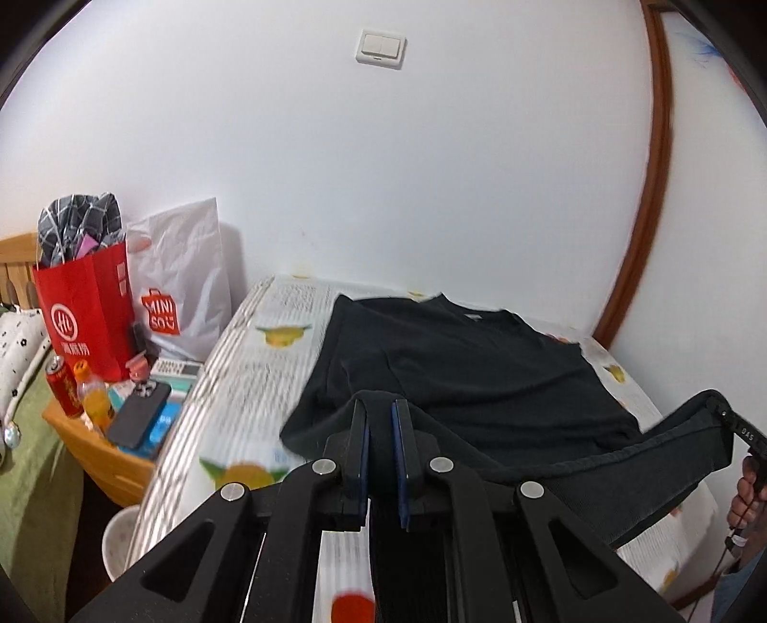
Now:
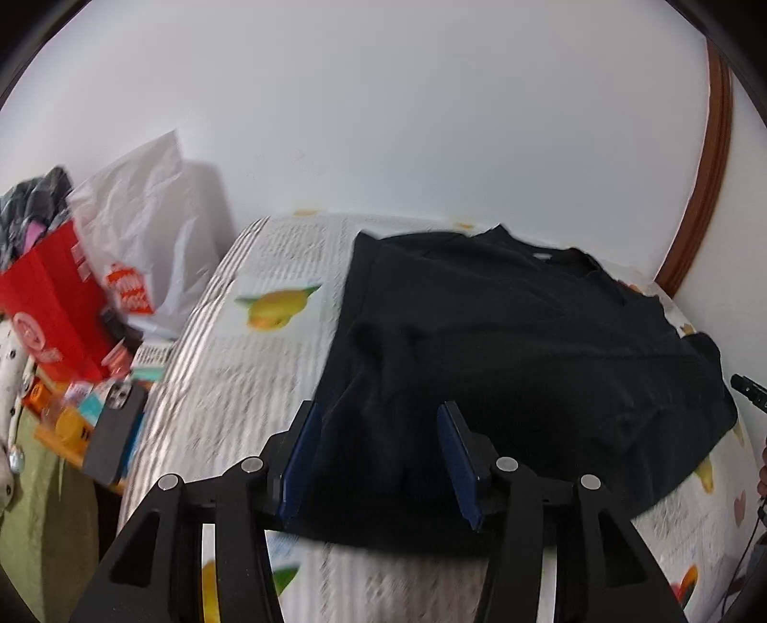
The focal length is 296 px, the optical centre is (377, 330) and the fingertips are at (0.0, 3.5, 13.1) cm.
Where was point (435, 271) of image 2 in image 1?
[387, 323]
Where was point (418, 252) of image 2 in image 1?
[379, 310]
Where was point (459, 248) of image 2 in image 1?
[409, 309]
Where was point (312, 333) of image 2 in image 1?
[305, 353]
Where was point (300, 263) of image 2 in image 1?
[298, 310]
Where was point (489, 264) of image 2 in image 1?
[430, 321]
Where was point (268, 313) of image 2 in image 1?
[277, 338]
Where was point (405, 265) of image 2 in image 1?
[369, 318]
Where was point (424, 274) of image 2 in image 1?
[379, 324]
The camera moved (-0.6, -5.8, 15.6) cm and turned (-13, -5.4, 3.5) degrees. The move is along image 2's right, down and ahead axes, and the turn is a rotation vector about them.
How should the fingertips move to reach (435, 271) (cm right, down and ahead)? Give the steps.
Same point in image 1: (387, 323)
Lens distortion: too large to triangulate
Depth ≈ 29.1 cm
Right of the camera ≈ 5.9 cm
Down from the camera ≈ -6.0 cm
Offset = (right, down, depth) − fingertips = (5.9, -6.0, 29.1) − (0.0, 3.5, 13.1) = (5.9, -9.5, 16.0) cm
Between the fingers? no
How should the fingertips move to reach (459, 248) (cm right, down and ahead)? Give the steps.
Same point in image 1: (409, 309)
Lens distortion: too large to triangulate
Depth ≈ 33.0 cm
Right of the camera ≈ 9.6 cm
Down from the camera ≈ -9.6 cm
Offset = (right, down, depth) − fingertips = (9.6, -9.6, 33.0) − (0.0, 3.5, 13.1) = (9.6, -13.1, 19.9) cm
Between the fingers? no
